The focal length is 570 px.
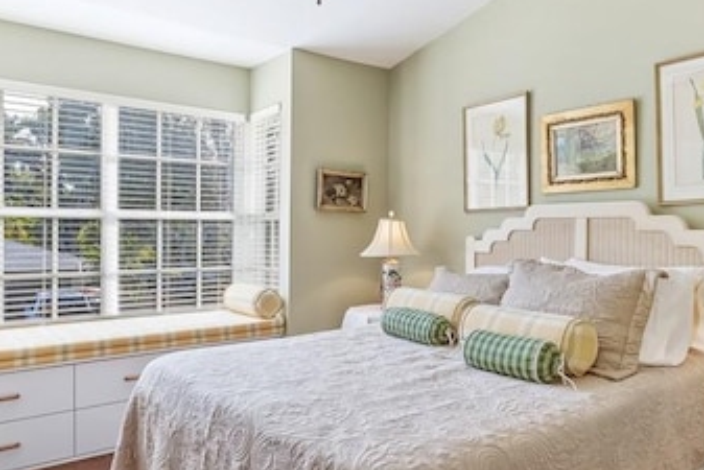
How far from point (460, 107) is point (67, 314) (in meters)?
3.01

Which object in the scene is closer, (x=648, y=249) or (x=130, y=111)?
(x=648, y=249)

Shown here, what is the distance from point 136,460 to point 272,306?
5.94 ft

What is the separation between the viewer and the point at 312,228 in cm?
413

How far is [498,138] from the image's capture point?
3641mm

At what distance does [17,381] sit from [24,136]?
1.58 meters

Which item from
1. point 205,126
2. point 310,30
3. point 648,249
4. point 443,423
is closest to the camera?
point 443,423

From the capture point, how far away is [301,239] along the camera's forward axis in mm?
4077

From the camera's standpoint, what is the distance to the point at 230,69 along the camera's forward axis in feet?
14.9

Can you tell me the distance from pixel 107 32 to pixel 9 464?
8.78 feet

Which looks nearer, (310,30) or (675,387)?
(675,387)

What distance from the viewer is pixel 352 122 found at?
432cm

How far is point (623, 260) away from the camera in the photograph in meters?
2.94

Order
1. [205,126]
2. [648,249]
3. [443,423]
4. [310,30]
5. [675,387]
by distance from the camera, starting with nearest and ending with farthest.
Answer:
[443,423] < [675,387] < [648,249] < [310,30] < [205,126]

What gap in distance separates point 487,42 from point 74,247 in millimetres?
3101

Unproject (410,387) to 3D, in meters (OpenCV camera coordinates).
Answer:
(0.20, 0.52, 1.99)

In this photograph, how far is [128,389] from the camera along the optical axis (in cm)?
348

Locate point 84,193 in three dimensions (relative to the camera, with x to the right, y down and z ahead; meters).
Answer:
(-1.84, -0.29, 3.99)

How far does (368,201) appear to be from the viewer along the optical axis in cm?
441

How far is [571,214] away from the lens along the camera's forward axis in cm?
317

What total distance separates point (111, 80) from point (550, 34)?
2950 millimetres

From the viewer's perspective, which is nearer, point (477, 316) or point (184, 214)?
point (477, 316)

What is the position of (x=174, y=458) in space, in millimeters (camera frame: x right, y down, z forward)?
(-606, 763, 2001)
